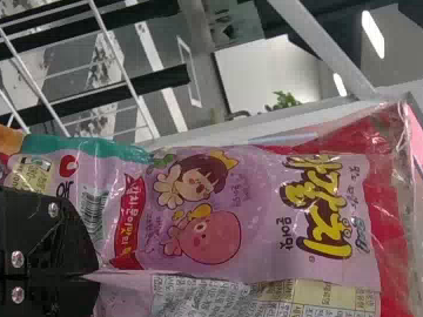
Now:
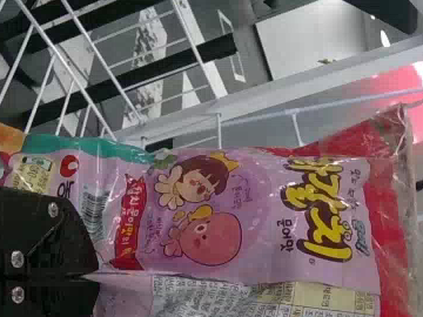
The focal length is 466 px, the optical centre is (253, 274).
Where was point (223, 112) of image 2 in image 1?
hidden
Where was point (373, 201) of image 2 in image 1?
moved
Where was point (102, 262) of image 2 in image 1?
moved
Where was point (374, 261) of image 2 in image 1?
moved
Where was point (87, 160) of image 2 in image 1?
moved
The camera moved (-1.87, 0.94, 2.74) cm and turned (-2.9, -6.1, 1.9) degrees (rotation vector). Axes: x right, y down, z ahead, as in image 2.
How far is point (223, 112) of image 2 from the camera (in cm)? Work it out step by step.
Same point in image 1: hidden, so can't triangulate
Depth by eye ~ 41.9 cm
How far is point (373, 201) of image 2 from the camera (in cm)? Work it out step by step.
Same point in image 1: it moved, so can't triangulate
Depth by eye ~ 18.5 cm
